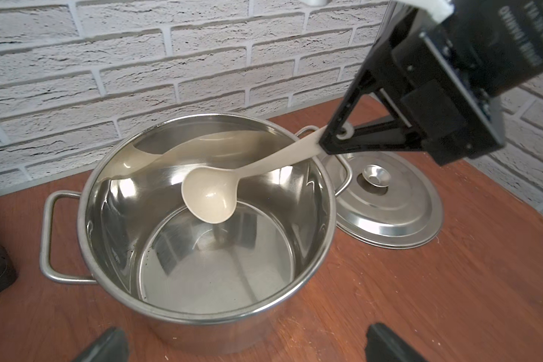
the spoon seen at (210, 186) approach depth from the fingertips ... 0.251 meters
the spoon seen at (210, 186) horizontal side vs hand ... Left
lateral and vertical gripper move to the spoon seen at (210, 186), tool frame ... Left: 0.053 meters; down: 0.065 meters
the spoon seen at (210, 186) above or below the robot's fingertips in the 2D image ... Above
